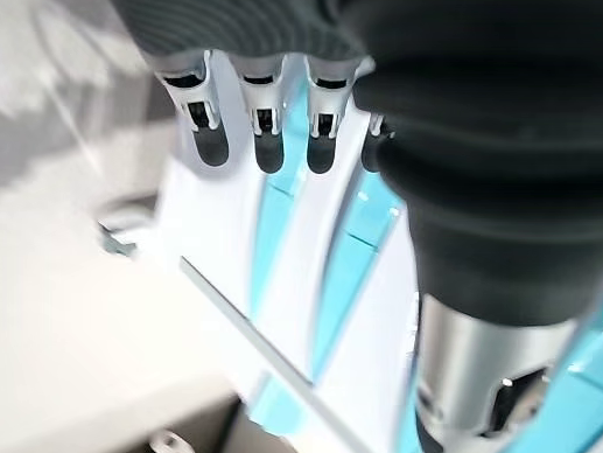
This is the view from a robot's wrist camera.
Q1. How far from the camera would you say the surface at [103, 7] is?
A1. 23 inches

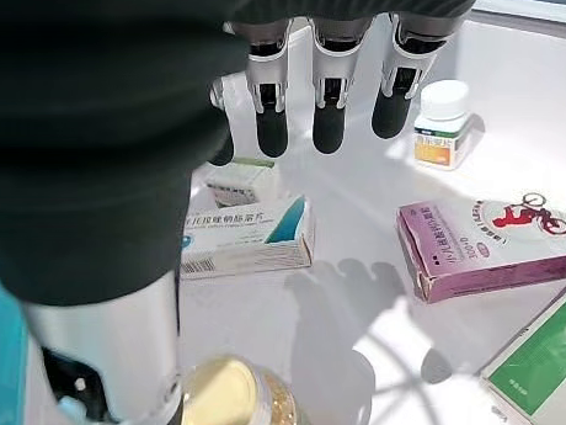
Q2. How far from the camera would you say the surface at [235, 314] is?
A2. 11 inches

